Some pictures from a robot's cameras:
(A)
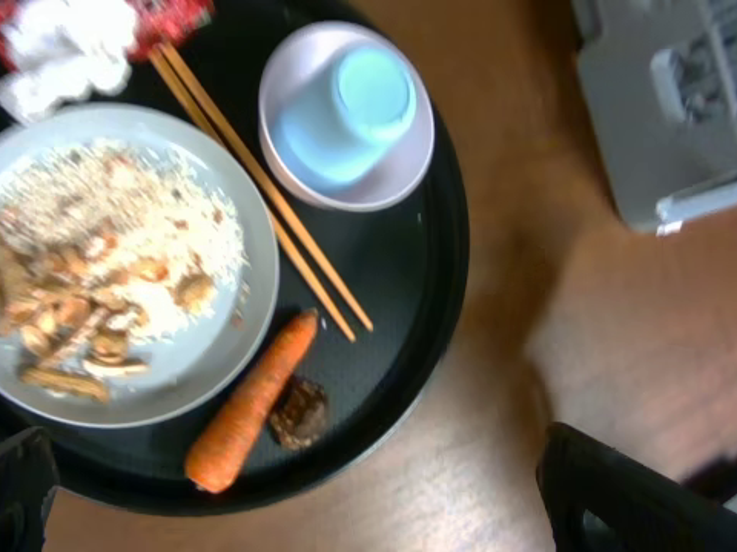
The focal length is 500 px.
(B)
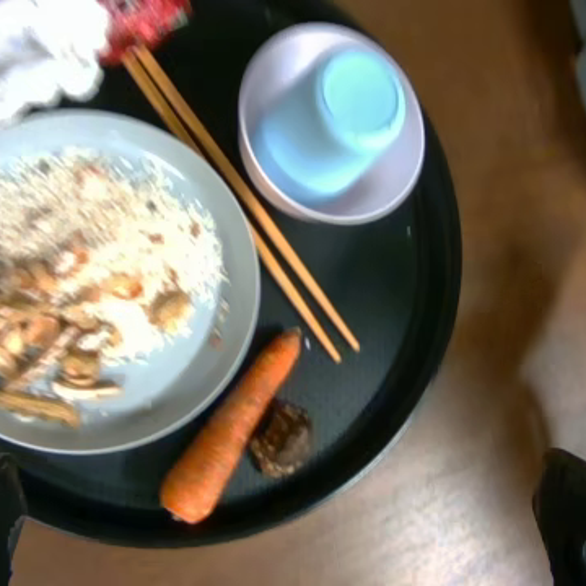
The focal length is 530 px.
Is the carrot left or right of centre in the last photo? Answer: Left
